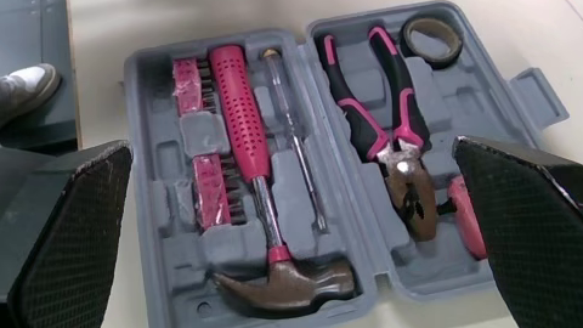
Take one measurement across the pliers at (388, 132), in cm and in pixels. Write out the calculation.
Actual size ≈ 4.8 cm
Edges: (354, 146), (423, 119)
Apparent size = √((423 − 354)² + (146 − 119)²) = 74 px
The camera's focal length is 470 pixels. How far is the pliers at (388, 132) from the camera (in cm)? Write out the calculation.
Depth = focal length × actual size / apparent size = 470 × 4.8 / 74 = 30.5 cm
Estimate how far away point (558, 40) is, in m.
0.357
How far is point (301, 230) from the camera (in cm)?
27.0
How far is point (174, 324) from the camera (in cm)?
25.0
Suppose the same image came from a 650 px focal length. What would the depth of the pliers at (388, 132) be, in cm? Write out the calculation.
Depth = focal length × actual size / apparent size = 650 × 4.8 / 74 = 42.2 cm
